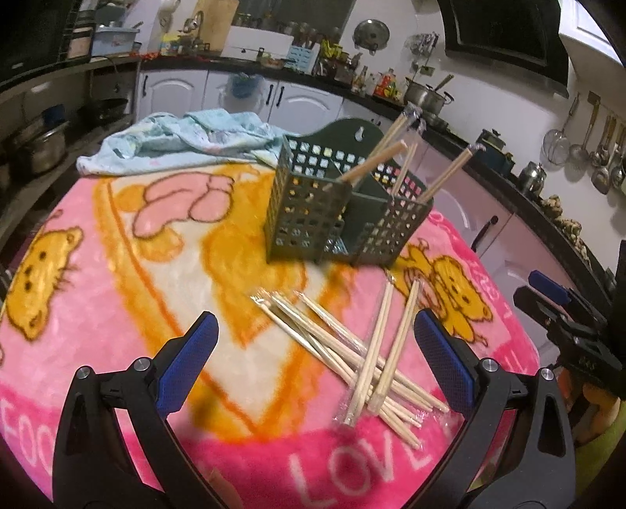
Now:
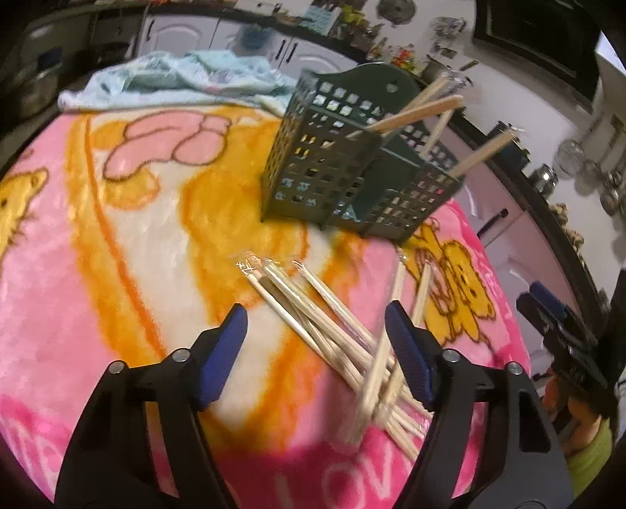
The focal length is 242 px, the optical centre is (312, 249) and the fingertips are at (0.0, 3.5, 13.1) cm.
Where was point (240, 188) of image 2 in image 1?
[247, 238]
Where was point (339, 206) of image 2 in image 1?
[328, 244]
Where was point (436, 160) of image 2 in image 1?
[408, 190]
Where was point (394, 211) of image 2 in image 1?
[376, 240]
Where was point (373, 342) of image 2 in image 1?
[364, 348]
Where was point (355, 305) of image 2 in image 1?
[349, 321]
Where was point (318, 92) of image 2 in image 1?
[298, 153]
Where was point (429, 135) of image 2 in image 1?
[400, 169]
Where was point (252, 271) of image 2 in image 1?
[263, 301]
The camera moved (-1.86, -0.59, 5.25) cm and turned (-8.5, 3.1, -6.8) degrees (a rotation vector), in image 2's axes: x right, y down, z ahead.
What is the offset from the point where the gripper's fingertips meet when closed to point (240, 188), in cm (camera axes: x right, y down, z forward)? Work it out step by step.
Match in image 1: (247, 238)
Lens distortion: small
Without the rotation = (247, 238) rotated by (8.5, -3.1, 6.8) degrees = (235, 192)
Disparity in x = 235 − 240 = -5 px, too small to triangulate
Depth by eye ≈ 22.0 cm
Right of the camera ≈ -7.0 cm
Down from the camera ≈ -5.9 cm
From the fingertips = (right, down, depth) − fingertips = (-7.0, -5.9, 22.0) − (0.0, 3.5, 13.1) = (-7.0, -9.4, 8.9) cm
Between the fingers? no
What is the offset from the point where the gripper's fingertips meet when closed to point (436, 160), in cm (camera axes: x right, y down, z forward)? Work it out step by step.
Match in image 1: (408, 190)
Lens distortion: too large to triangulate
Depth by eye ≈ 23.7 cm
Right of the camera ≈ 14.1 cm
Down from the camera ≈ -10.2 cm
From the fingertips = (right, down, depth) − fingertips = (14.1, -10.2, 23.7) − (0.0, 3.5, 13.1) = (14.1, -13.7, 10.6) cm
Between the fingers? no
